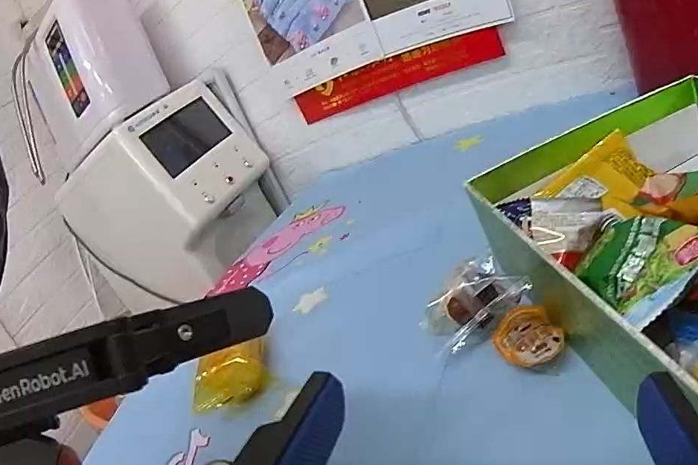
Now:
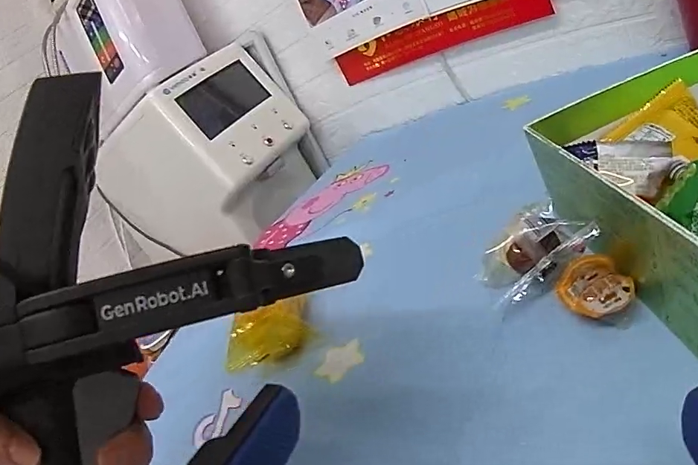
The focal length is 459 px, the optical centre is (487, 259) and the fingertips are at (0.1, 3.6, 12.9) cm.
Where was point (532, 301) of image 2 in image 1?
[471, 349]
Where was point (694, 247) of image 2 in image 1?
[603, 313]
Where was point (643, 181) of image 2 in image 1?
[574, 237]
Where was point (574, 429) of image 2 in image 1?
out of view
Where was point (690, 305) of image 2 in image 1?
[608, 358]
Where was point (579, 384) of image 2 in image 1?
[513, 427]
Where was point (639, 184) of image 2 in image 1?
[570, 239]
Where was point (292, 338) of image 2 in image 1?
[253, 381]
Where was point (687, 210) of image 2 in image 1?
[604, 273]
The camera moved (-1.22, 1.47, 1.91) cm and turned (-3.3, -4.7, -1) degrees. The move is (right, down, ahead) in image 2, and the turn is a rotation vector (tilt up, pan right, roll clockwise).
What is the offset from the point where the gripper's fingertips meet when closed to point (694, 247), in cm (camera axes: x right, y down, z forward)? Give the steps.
In image 1: (603, 313)
Lens distortion: too large to triangulate
Depth by eye ≈ 13.4 cm
Right of the camera ≈ 6.5 cm
Down from the camera ≈ -0.4 cm
Offset = (right, down, depth) − fingertips = (6.5, -0.4, 13.4) − (0.1, 3.6, 12.9) = (6.4, -4.0, 0.5) cm
Is that point where the fingertips would close? no
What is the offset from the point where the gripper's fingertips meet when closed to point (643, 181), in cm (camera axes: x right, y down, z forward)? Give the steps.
In image 1: (574, 237)
Lens distortion: too large to triangulate
Depth by eye ≈ 22.3 cm
Right of the camera ≈ 8.0 cm
Down from the camera ≈ -4.0 cm
Offset = (right, down, depth) − fingertips = (8.0, -4.0, 22.3) − (0.1, 3.6, 12.9) = (7.9, -7.6, 9.4) cm
Is that point where the fingertips would close? no
